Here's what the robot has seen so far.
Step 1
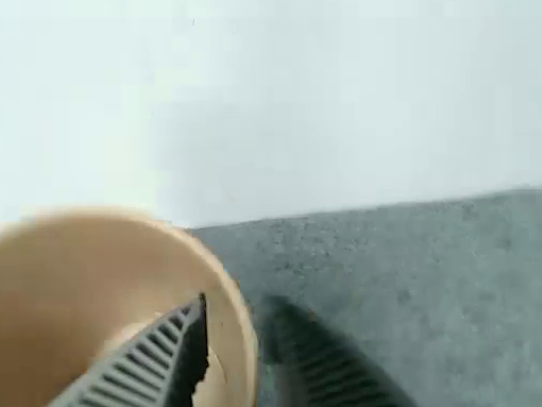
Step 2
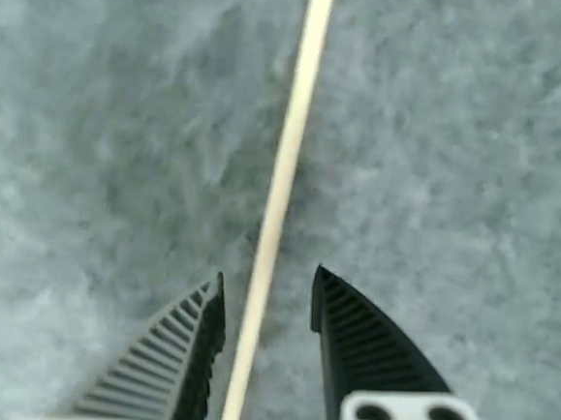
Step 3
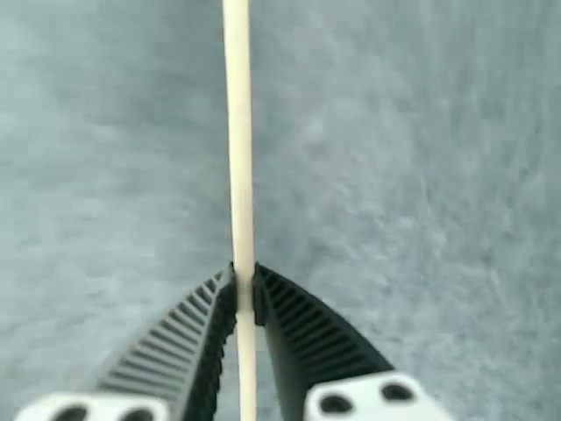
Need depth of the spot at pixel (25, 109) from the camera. approx. 14.5 centimeters
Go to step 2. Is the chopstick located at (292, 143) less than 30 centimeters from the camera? yes
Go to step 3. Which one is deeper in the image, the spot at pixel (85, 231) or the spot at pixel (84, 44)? the spot at pixel (85, 231)
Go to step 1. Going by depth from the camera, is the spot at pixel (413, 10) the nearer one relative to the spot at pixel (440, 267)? yes
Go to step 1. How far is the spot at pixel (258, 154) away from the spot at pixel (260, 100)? approx. 4.6 centimeters
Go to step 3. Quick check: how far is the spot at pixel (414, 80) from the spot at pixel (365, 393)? approx. 10.6 centimeters
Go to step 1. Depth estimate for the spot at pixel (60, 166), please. approx. 33.1 centimeters
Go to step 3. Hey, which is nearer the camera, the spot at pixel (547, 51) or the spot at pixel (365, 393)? the spot at pixel (365, 393)
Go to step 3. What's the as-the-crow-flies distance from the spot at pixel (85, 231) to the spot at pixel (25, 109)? approx. 5.0 centimeters
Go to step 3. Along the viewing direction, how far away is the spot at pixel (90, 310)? approx. 17.2 centimeters
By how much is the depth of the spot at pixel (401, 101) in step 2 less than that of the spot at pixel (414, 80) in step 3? 2.5 centimeters
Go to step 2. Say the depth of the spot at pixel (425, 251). approx. 12.9 centimeters
